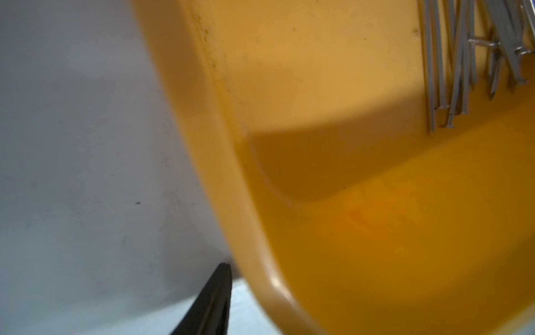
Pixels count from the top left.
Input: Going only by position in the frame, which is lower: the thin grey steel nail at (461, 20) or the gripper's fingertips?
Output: The gripper's fingertips
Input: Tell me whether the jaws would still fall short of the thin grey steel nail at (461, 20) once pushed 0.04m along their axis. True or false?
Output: True
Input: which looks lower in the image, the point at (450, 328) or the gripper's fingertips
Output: The point at (450, 328)
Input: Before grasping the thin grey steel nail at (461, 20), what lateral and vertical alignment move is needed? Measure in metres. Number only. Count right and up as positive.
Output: [0.111, 0.108]
